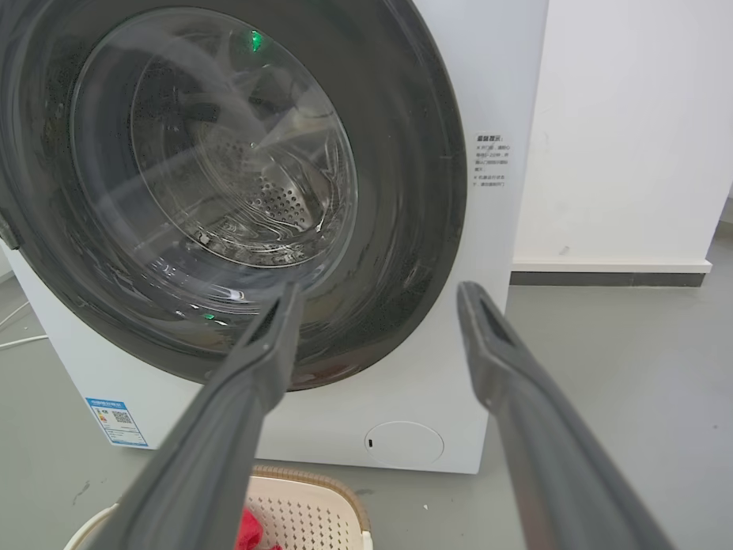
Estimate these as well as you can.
In camera coordinates, point [171, 210] has a depth of 48.2cm.
Point [480, 270] is at a depth of 40.7cm.
From point [470, 472] to point [451, 50] it is 54.7cm.
As for point [451, 50] and point [455, 275], the farther away is point [455, 275].
The nearer to the camera, of point [470, 472] and point [388, 189], is point [388, 189].
The estimated distance from point [455, 275] to point [480, 270] is 2.6cm.
The segment joining point [171, 210] and point [388, 189] has a length of 29.3cm.
Point [496, 65] appears at a camera distance of 31.8cm.
